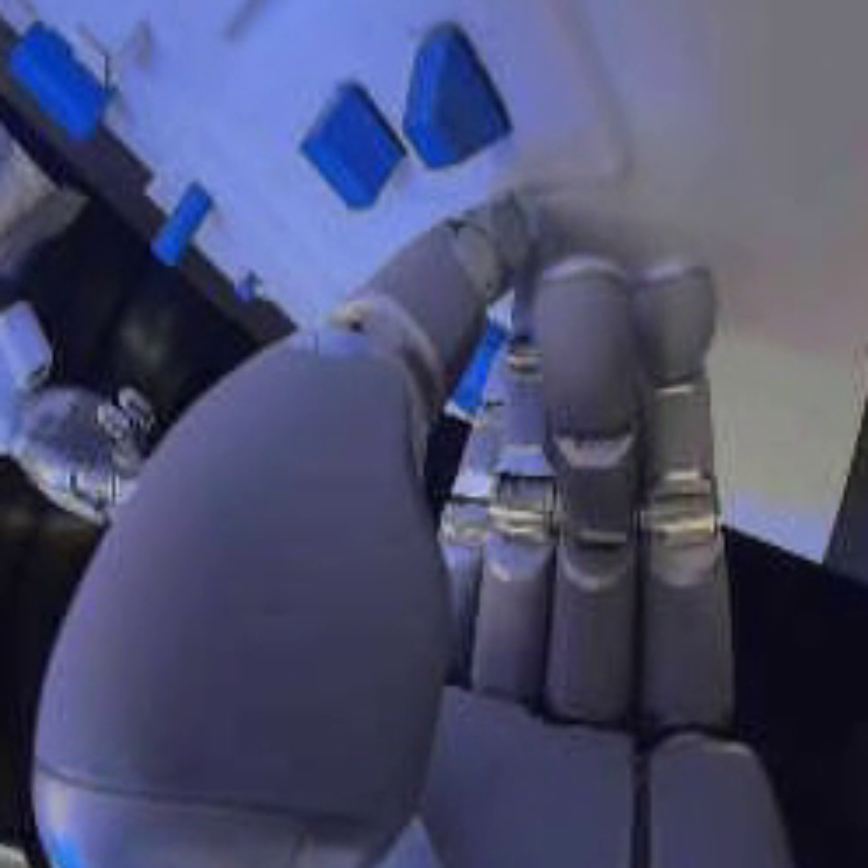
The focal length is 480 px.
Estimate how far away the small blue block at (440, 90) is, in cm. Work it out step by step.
Physical size ≈ 1.8 cm
Edge pixels: (421, 52), (471, 152)
Size in pixels = √((471 - 421)² + (152 - 52)²) = 112 px
Distance from the camera = focal length · physical size / size in pixels = 480 · 1.8 / 112 = 7.7 cm
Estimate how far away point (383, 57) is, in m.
0.095
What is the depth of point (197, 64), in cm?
14.6
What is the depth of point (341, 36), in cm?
9.7
